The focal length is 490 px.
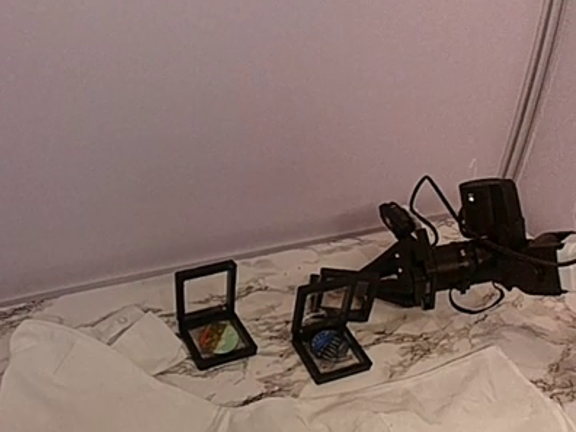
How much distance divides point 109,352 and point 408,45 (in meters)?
0.554

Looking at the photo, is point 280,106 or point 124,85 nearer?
point 124,85

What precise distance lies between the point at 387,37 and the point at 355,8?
69 mm

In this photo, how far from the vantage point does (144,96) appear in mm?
531

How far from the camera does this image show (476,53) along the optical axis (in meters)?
0.724

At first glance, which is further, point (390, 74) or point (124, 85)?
point (390, 74)

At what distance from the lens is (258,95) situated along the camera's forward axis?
597 mm

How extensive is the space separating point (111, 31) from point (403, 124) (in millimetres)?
446

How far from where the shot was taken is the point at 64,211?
551 mm

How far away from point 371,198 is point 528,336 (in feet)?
1.060

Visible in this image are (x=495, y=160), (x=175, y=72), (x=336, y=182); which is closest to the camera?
(x=175, y=72)

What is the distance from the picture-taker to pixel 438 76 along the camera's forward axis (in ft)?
2.343

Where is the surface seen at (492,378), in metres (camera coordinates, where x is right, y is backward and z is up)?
(0.245, -0.524, -0.185)

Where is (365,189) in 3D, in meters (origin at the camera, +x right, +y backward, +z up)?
(0.121, -0.762, 0.041)

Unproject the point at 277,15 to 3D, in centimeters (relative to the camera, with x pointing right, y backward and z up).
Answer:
(-0.9, -55.5, 24.0)

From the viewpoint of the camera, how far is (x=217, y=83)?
22.25 inches

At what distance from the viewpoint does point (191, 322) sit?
545mm

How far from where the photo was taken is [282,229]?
72.5cm

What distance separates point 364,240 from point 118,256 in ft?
1.217

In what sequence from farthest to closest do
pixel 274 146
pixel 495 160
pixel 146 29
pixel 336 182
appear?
pixel 495 160 > pixel 336 182 > pixel 274 146 > pixel 146 29

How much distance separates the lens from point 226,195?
649 mm

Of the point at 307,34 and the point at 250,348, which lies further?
the point at 307,34

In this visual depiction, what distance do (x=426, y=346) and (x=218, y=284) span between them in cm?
26.6
